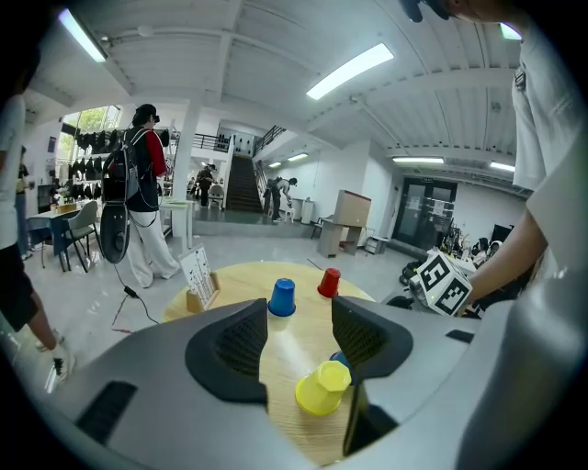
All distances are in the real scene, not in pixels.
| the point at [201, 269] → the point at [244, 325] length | 0.30 m |
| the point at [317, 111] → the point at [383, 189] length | 2.66 m |
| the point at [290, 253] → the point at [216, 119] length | 5.46 m |
